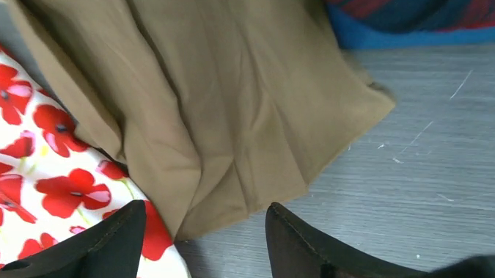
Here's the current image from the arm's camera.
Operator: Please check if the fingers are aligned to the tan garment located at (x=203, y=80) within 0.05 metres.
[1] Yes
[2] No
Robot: 1
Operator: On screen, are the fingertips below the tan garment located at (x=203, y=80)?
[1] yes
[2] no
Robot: 1
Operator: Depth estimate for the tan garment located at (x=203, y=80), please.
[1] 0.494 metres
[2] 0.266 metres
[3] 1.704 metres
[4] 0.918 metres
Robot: 2
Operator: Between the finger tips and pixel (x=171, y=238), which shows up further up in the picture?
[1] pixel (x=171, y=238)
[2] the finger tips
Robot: 2
